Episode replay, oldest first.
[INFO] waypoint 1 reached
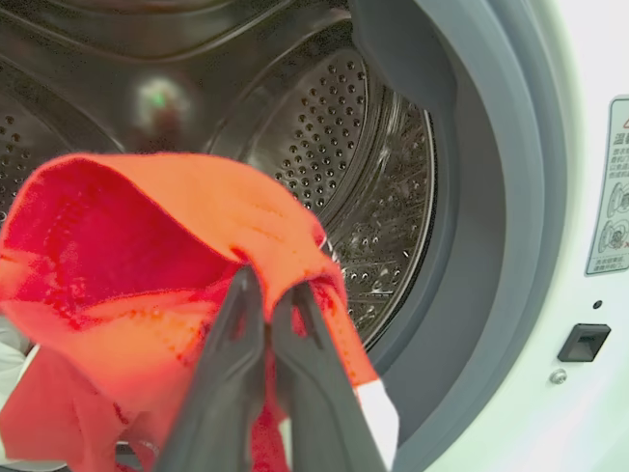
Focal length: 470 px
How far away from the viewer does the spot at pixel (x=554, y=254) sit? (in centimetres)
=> 18.7
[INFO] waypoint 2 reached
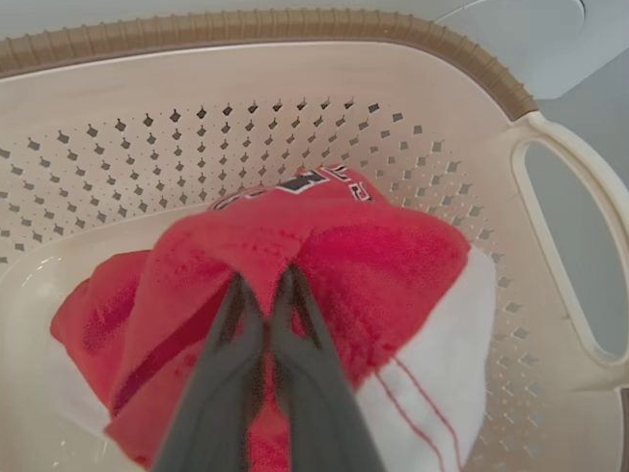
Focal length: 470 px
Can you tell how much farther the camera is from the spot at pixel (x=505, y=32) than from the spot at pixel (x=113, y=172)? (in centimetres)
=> 3.5
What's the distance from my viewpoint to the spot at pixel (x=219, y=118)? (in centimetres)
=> 19.9
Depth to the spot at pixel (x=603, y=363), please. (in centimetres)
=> 17.4
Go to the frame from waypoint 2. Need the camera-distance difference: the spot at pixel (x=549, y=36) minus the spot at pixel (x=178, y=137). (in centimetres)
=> 5.4
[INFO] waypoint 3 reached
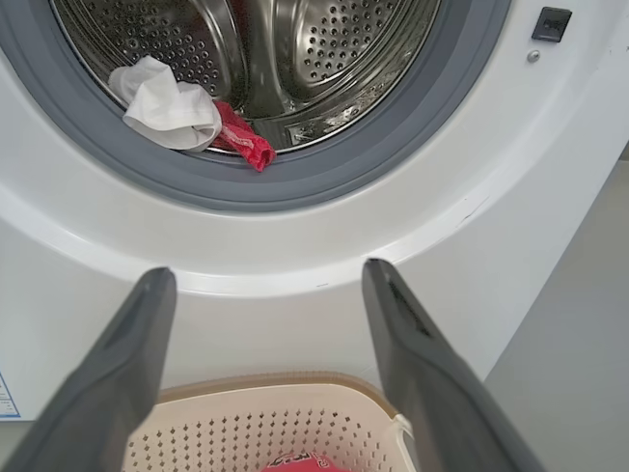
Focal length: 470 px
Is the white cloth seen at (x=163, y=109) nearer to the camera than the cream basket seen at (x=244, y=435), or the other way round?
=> white cloth
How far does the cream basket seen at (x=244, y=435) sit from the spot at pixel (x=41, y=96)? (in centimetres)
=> 34.5
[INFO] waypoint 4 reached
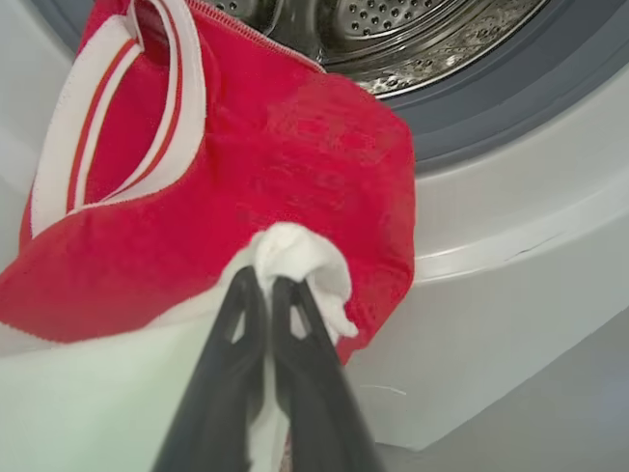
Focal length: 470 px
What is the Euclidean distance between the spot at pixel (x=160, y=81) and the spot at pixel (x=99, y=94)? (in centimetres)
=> 2.8
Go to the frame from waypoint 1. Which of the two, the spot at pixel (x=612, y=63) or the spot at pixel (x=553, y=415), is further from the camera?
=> spot at pixel (x=553, y=415)
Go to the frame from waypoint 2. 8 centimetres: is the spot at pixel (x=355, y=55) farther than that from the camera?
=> yes
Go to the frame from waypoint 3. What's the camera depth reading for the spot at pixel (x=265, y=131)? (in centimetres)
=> 39.3
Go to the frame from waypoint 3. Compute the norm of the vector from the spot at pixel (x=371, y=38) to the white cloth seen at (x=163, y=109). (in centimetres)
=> 17.3
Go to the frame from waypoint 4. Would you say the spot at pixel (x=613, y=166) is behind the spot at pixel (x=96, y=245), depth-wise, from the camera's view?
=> yes
